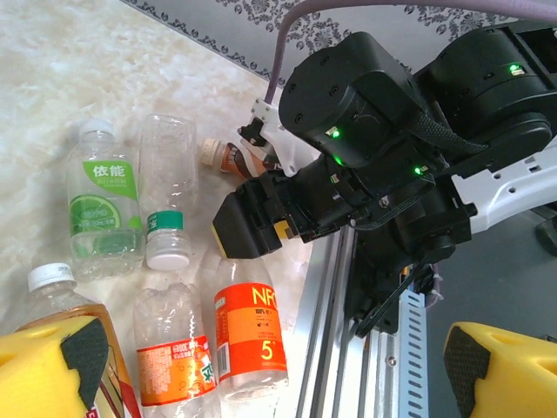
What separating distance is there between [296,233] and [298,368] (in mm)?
155

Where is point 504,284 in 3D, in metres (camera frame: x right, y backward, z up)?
(0.370, -0.541, -0.116)

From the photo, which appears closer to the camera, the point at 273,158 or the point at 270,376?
the point at 270,376

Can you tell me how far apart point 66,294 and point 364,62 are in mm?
265

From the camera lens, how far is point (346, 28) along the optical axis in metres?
0.55

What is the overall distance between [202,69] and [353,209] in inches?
14.58

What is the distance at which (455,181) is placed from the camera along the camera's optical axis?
13.39 inches

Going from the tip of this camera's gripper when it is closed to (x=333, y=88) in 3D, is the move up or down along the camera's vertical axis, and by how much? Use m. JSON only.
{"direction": "up", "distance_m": 0.104}

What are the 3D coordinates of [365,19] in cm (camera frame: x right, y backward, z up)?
(14.6, -53.2, 30.1)

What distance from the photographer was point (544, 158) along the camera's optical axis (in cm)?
30.9

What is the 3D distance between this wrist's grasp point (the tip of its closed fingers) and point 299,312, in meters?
0.29

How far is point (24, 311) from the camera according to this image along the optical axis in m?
0.28

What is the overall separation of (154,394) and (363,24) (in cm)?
56.8

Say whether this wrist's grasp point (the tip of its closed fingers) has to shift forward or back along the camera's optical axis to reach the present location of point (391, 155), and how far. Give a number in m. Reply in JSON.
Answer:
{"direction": "forward", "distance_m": 0.132}

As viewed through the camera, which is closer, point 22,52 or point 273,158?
point 273,158

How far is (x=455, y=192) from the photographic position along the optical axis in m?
0.34

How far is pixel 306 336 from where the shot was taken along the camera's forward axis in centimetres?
36.6

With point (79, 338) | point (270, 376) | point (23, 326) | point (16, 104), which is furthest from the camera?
point (16, 104)

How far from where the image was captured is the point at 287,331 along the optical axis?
0.36m

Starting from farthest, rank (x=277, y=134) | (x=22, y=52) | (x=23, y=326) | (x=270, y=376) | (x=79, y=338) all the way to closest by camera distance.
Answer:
(x=22, y=52), (x=277, y=134), (x=270, y=376), (x=23, y=326), (x=79, y=338)

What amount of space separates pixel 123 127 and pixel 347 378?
1.256 feet

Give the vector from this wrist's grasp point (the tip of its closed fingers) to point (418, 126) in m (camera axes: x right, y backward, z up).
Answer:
(0.084, -0.105, 0.084)

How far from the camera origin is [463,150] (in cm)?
20.5

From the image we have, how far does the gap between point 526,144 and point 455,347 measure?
173 mm

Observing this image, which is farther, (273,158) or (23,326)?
(273,158)

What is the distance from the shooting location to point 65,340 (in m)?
0.08

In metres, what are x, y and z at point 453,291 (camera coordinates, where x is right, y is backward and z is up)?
(0.261, -0.490, -0.114)
